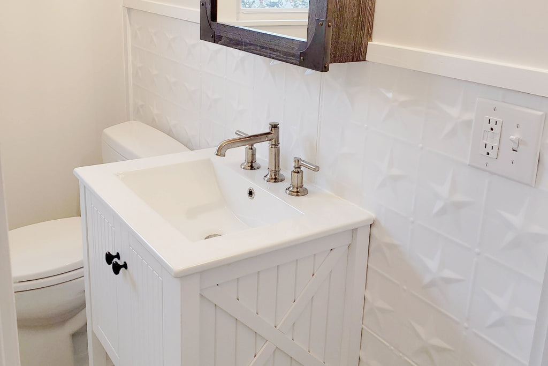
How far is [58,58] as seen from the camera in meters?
2.13

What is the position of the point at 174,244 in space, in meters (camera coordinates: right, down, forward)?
(-0.19, 0.12, 1.11)

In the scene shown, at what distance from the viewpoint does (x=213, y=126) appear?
5.89ft

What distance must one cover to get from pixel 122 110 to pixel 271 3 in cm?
120

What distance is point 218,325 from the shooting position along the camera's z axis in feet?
3.74

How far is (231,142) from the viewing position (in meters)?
1.36

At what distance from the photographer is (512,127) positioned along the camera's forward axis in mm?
938

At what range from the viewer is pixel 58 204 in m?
2.28

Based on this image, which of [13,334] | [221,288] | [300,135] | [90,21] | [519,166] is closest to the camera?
[13,334]

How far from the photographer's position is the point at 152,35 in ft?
6.72

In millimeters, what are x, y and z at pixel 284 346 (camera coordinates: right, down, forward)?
(24, 350, 1244)

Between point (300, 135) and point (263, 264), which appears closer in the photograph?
point (263, 264)

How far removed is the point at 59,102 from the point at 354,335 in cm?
145

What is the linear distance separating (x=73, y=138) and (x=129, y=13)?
526 mm

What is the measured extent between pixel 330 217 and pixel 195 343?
386mm

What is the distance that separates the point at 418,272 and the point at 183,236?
479mm

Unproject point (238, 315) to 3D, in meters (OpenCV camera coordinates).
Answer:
(-0.07, 0.26, 1.15)

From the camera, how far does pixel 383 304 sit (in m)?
1.28

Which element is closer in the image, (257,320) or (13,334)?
(13,334)

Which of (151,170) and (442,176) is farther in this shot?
(151,170)

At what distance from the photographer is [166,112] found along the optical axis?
6.74 feet

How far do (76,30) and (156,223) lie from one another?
125cm

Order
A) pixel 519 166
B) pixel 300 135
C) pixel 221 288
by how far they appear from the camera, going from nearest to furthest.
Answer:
1. pixel 519 166
2. pixel 221 288
3. pixel 300 135
